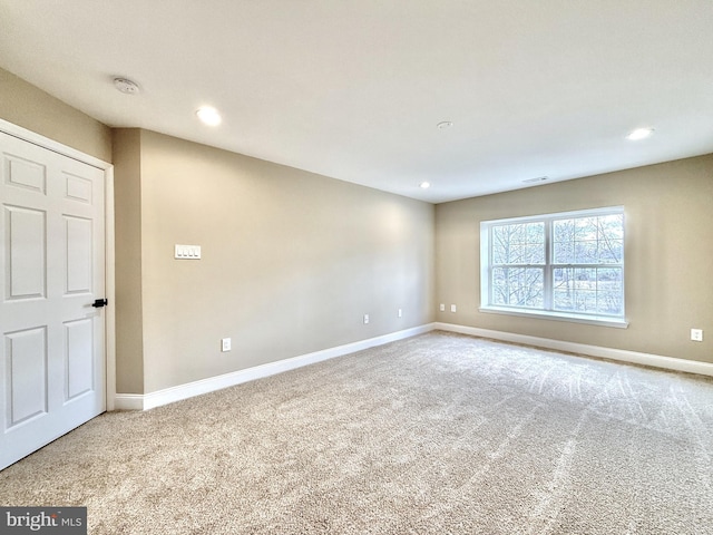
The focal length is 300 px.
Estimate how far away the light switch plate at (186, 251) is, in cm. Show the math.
Edges: (174, 251), (201, 252)
Real span ≈ 24.7 cm
Span in pixels = sqrt((201 - 174)^2 + (252 - 251)^2) = 27 px
Depth = focal length * real span / span in pixels = 300 * 24.7 / 27 = 274.4 cm
